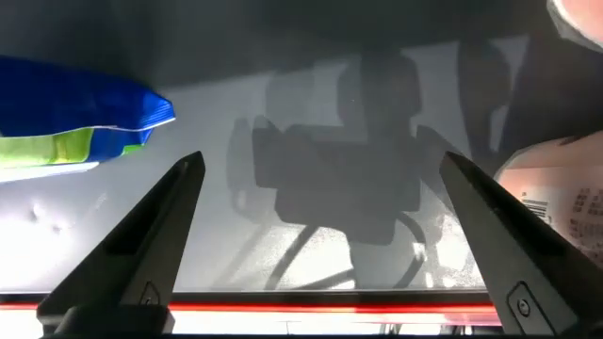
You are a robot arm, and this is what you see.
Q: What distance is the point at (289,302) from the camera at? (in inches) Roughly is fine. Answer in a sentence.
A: The camera is separated from the point at (289,302) by 7 in.
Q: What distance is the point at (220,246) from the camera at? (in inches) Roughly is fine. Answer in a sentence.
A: The camera is separated from the point at (220,246) by 8 in.
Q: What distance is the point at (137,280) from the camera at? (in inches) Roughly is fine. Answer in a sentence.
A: The camera is separated from the point at (137,280) by 3 in.
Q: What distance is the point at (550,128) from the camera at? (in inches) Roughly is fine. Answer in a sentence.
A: The camera is separated from the point at (550,128) by 6 in.
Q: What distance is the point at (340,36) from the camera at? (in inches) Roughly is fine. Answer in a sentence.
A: The camera is separated from the point at (340,36) by 7 in.
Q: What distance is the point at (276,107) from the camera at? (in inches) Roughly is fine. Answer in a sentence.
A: The camera is separated from the point at (276,107) by 7 in.
